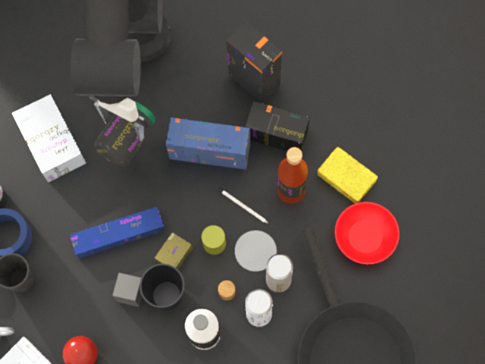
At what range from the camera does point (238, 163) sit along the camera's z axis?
2094mm

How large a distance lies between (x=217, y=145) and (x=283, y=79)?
10.25 inches

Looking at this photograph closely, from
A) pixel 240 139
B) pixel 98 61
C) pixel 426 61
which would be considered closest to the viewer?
pixel 98 61

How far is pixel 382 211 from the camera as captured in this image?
206.4 centimetres

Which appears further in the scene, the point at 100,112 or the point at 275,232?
the point at 275,232

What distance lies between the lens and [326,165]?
82.34 inches

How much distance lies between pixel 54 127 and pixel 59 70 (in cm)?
17.6

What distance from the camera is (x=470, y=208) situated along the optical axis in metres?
2.090

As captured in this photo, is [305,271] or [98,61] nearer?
[98,61]

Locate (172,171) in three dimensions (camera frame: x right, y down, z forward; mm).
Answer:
(-154, -24, 2130)

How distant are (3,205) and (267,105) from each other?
2.013ft

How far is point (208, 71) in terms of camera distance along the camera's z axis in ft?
7.224

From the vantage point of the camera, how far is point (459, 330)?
79.12 inches

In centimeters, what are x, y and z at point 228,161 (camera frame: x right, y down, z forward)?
(-3.0, -4.3, 209.5)

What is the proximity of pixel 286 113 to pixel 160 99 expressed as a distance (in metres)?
0.298

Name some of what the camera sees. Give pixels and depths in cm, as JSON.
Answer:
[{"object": "box", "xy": [173, 251], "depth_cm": 204.1}, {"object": "sponge", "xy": [346, 175], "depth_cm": 208.4}]

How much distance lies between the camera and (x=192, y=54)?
7.271ft

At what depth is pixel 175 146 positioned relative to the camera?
6.736 ft
